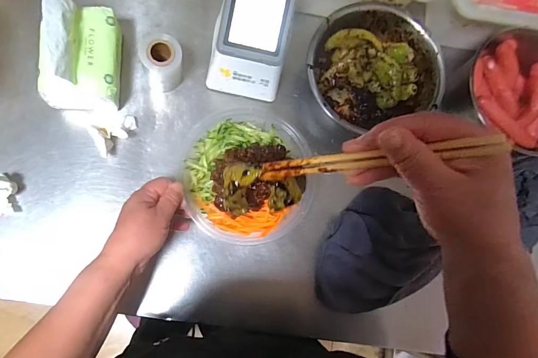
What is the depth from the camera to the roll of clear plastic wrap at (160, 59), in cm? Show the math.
Edges: (160, 33), (160, 92)
Actual size across the line of sight ≈ 7.8 cm
Size in pixels = 92 - 33 = 59 px
Focal length ≈ 360 px
Distance = focal length × actual size / size in pixels = 360 × 7.8 / 59 = 47.6 cm
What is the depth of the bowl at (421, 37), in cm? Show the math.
Edges: (306, 70), (445, 70)
Actual size across the line of sight ≈ 19.6 cm
Size in pixels = 445 - 306 = 139 px
Distance = focal length × actual size / size in pixels = 360 × 19.6 / 139 = 50.8 cm
